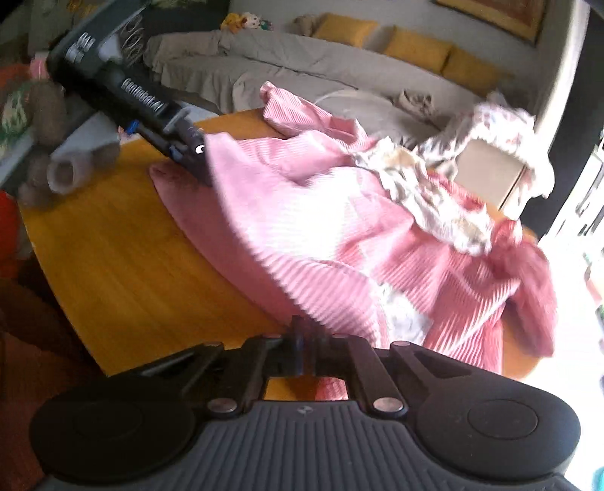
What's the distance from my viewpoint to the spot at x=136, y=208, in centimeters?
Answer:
22.2
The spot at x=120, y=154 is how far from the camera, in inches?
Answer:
11.2
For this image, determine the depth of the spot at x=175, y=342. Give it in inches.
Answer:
5.9
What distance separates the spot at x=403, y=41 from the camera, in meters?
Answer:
1.268
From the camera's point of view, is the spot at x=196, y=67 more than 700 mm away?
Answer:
Yes
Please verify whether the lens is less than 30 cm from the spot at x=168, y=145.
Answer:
Yes
